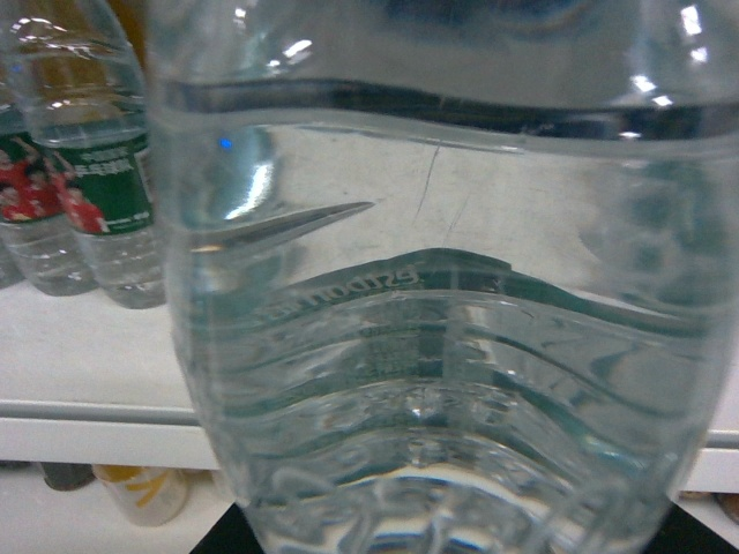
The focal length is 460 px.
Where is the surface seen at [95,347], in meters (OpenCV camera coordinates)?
(-0.180, 0.038, 0.291)

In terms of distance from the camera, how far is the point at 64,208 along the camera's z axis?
0.274 meters

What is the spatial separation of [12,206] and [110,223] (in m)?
0.065

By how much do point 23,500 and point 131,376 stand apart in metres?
0.386

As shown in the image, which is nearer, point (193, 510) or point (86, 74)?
point (86, 74)

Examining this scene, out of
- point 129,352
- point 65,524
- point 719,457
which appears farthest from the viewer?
point 65,524

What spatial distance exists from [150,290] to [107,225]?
56 mm

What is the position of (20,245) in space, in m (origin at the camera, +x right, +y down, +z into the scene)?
(-0.237, -0.029, 0.302)

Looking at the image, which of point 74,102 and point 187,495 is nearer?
point 74,102

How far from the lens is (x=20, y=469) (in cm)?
53.6

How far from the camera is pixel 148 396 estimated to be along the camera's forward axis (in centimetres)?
26.1

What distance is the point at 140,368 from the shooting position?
0.278 metres

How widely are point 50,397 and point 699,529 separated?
30.2cm

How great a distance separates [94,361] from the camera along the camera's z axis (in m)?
0.282

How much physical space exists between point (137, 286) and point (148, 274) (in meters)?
0.013

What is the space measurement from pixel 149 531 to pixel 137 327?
0.299m

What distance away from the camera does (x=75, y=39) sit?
228 millimetres

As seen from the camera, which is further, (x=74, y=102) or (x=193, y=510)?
(x=193, y=510)

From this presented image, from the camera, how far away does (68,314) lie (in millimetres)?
316

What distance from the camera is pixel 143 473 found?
43.3 centimetres

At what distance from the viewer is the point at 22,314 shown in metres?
0.316

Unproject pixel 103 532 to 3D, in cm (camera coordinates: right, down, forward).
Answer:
(-28.9, 25.7, 48.1)

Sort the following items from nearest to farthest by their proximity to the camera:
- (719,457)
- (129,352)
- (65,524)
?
1. (719,457)
2. (129,352)
3. (65,524)
